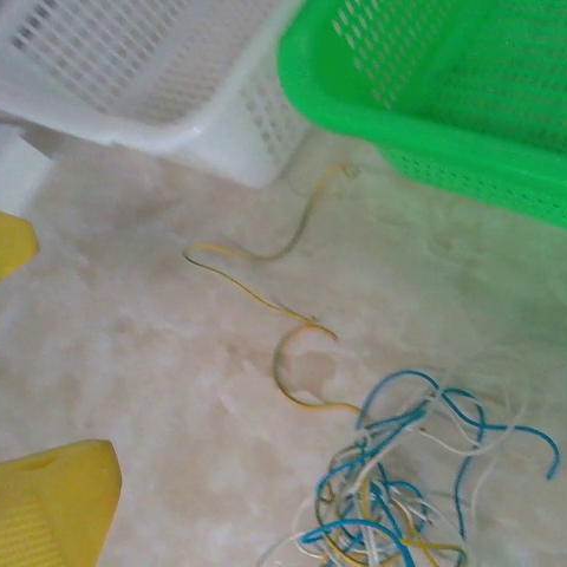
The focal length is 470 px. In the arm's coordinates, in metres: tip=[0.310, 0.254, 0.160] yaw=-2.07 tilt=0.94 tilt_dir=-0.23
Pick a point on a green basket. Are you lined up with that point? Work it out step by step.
Green basket: at (534, 106)
Spot straight below the gripper: (453, 489)
Gap right in the image ≈ 0.071 m
Gap up in the image ≈ 0.210 m
Image right, in the arm's axes = (cos(yaw), sin(yaw)) = (cos(-2.07), sin(-2.07)) = (-0.479, -0.878)
Image up, in the arm's axes = (-sin(yaw), cos(yaw)) = (0.878, -0.479)
Move = gap right × image right + gap up × image up = 0.071 × (-0.479, -0.878) + 0.210 × (0.878, -0.479) = (0.150, -0.163) m
New position = tip + move = (0.310, 0.254) + (0.150, -0.163) = (0.460, 0.091) m
Length of the move = √(0.150² + (-0.163)²) = 0.222 m
Lined up (within 0.02 m)? 0.222 ≥ 0.02, so no
